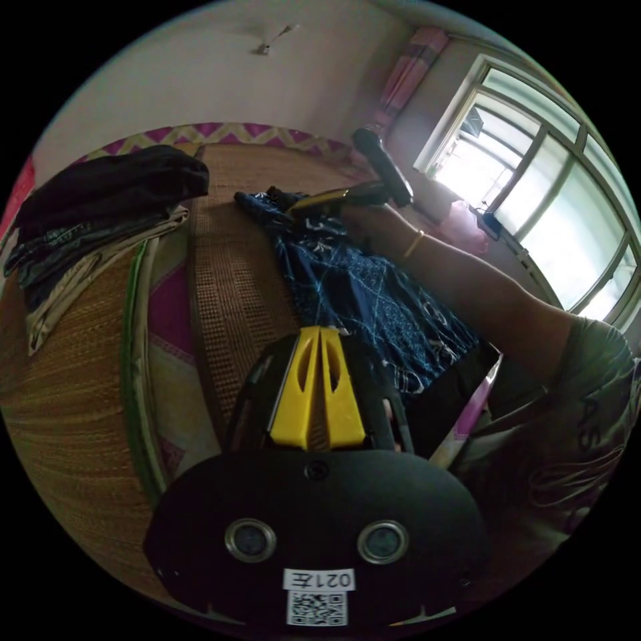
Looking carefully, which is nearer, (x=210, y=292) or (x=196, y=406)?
(x=196, y=406)

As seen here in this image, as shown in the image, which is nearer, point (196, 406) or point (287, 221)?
point (196, 406)

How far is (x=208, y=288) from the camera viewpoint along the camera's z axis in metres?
0.271

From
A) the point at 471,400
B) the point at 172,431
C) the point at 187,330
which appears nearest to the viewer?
the point at 172,431

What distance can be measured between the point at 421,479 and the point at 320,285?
342mm

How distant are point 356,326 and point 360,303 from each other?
5.8 centimetres

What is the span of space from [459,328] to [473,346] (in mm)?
69

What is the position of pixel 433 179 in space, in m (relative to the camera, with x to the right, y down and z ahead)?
(0.960, -1.301, 1.206)

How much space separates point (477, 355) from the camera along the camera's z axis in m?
0.426

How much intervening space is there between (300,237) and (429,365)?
405 mm

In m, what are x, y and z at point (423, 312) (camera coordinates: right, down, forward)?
(0.248, -0.035, 0.437)

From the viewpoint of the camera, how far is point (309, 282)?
0.329 metres

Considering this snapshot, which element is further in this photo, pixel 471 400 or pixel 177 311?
pixel 471 400

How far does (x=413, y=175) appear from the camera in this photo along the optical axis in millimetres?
1310

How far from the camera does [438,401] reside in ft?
0.985

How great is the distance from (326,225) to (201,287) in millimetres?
364

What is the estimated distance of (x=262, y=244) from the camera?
1.238ft

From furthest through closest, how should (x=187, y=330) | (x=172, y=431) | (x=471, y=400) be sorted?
(x=471, y=400) > (x=187, y=330) > (x=172, y=431)

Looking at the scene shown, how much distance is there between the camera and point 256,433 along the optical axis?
6.1 cm

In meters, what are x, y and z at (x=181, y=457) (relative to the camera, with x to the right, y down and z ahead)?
(-0.173, 0.158, 0.152)

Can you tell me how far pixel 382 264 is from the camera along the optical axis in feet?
1.500

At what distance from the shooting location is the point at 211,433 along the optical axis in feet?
0.604

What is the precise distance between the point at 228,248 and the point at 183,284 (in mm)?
119
